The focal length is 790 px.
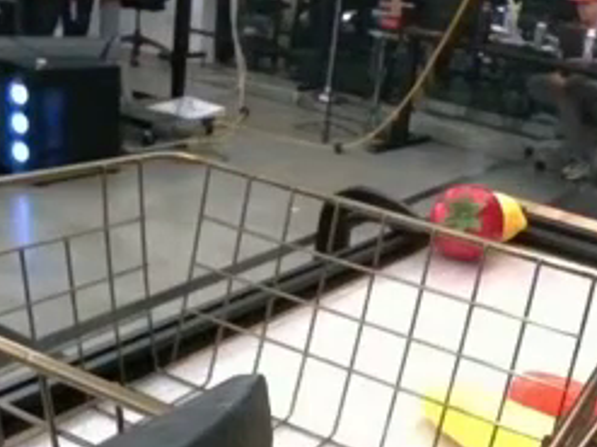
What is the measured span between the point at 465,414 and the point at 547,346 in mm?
169

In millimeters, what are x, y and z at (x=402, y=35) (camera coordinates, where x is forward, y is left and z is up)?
(4633, -623, 1102)

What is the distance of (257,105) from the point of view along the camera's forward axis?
537.4 centimetres

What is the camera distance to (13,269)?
9.280 feet

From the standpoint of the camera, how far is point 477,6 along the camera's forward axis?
4475 millimetres

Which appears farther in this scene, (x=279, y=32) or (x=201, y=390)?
(x=279, y=32)

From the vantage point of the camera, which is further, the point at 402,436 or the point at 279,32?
the point at 279,32

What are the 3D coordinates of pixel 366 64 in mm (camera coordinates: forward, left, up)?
(4954, -440, 988)

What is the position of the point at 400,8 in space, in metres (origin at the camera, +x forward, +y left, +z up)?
(4.619, -0.606, 1.250)

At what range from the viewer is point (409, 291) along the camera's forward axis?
2.145 ft

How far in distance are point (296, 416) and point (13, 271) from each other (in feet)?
8.27

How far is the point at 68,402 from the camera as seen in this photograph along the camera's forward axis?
44.7cm

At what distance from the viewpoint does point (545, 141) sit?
4691 millimetres

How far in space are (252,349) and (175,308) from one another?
5.7 cm

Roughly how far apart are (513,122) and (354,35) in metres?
1.12

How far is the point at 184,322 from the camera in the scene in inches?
20.65

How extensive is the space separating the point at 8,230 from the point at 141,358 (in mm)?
2822

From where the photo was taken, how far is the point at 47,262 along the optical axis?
287.3cm

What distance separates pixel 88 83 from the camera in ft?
12.28

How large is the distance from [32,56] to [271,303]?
11.526 feet
